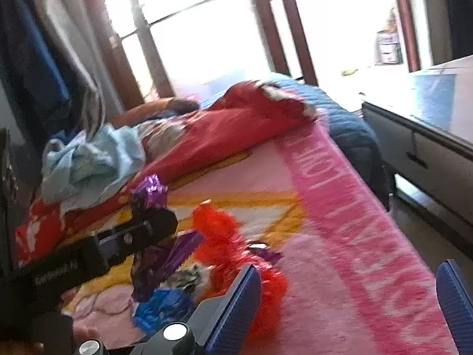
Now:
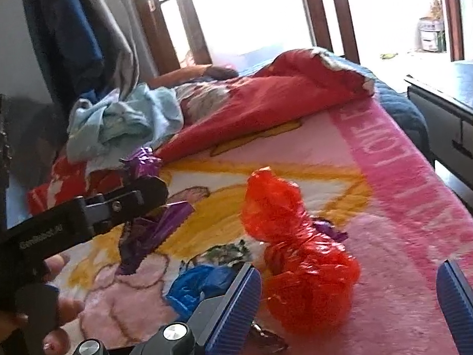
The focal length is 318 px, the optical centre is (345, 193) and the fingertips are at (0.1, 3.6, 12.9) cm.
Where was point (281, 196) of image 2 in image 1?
[220, 225]
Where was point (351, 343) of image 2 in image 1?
[284, 348]
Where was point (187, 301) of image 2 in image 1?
[150, 320]
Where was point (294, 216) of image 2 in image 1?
[230, 242]
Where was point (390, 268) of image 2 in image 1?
[318, 281]
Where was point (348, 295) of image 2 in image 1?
[277, 306]
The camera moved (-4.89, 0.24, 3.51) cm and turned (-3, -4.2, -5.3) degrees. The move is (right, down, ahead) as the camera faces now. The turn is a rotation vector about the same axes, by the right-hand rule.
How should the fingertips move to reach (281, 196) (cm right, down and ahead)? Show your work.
Match in image 1: (220, 225)
Lens distortion: too large to triangulate
Depth ~ 27.2 cm
Right of the camera = (x - centre x) * depth / focal length = (281 - 345) * 27.2 / 318 = -5.5 cm
Down from the camera = (y - centre y) * depth / focal length = (196 - 193) * 27.2 / 318 = 0.3 cm
Offset = (right, down, depth) - fingertips = (-5.5, 0.3, 27.2) - (0.1, 3.6, 12.9) = (-5.6, -3.3, 14.3) cm
Is that point where the fingertips would close? no
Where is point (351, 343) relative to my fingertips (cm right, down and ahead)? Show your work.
Match in image 1: (284, 348)
Lens distortion: too large to triangulate
Depth ~ 21.3 cm
Right of the camera ~ 0.5 cm
Down from the camera ~ 10.9 cm
Offset = (right, down, depth) - fingertips = (0.5, 10.9, 21.3) - (0.1, 3.6, 12.9) = (0.4, 7.3, 8.4) cm
Is that point where the fingertips would close? no
